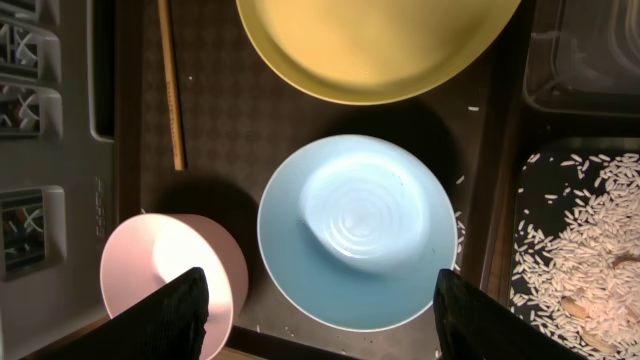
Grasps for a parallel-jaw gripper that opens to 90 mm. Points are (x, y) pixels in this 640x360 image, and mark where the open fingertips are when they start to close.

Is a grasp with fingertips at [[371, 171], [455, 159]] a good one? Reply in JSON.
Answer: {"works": false, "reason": "slips"}

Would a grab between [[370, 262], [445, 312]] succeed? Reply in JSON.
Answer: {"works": true}

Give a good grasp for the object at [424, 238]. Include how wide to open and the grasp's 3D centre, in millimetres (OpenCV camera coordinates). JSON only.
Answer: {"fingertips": [[250, 203], [322, 233]], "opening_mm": 58, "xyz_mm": [-23, 28, 234]}

